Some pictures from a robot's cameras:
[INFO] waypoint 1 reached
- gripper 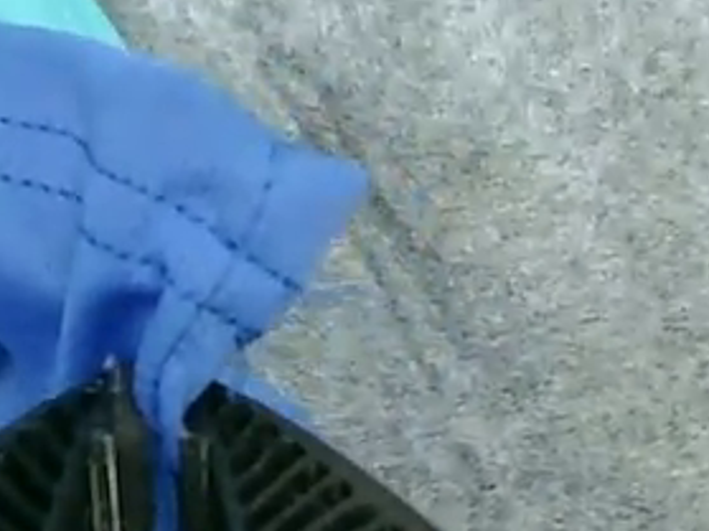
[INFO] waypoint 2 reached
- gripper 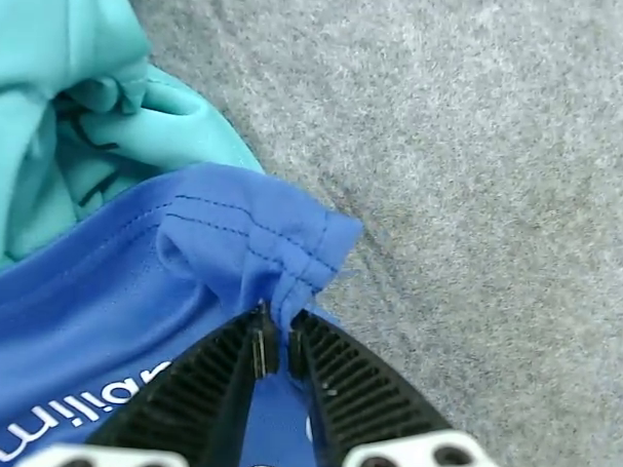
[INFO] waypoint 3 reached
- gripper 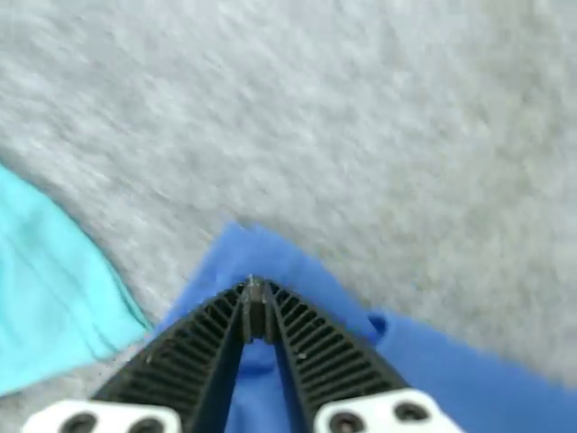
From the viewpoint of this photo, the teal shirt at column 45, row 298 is 134mm away.
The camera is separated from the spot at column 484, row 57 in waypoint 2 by 170mm.
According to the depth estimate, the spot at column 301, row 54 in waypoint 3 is 130mm from the camera.
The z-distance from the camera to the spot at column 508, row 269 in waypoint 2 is 188mm.
